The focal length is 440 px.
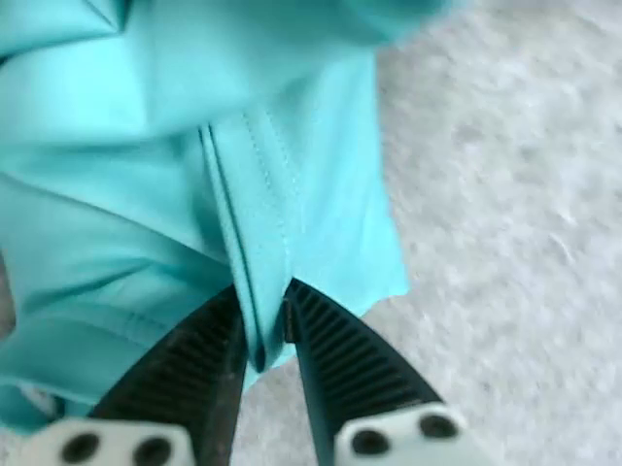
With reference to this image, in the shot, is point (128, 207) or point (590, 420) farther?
point (590, 420)

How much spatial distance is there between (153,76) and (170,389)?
0.08m

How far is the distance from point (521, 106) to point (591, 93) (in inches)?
1.10

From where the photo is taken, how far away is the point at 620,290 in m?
0.21

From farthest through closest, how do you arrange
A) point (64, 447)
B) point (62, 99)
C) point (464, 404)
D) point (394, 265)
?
point (464, 404)
point (394, 265)
point (62, 99)
point (64, 447)

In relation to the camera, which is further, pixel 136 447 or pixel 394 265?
pixel 394 265

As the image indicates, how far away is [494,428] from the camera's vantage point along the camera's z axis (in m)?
0.23

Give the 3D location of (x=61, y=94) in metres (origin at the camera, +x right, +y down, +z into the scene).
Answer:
(-0.063, -0.034, 0.114)

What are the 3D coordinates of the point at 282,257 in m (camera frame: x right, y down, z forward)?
(-0.007, 0.009, 0.131)

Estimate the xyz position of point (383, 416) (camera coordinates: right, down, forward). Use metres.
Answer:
(0.014, 0.034, 0.079)

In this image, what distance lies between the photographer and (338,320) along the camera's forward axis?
0.365 ft

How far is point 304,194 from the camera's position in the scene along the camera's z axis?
0.452ft

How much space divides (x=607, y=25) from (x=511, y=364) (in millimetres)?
157

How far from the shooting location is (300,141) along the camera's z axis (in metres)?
0.13

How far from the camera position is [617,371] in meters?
0.23

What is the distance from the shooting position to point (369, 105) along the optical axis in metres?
0.14

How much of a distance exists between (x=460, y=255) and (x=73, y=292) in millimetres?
148

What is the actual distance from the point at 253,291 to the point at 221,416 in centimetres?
4.0

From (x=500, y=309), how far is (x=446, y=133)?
0.09 m

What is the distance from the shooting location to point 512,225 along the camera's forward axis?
0.19 metres

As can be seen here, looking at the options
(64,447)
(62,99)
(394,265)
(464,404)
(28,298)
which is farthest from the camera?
(464,404)

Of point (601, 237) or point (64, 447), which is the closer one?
point (64, 447)

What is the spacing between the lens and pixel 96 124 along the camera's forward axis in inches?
4.63
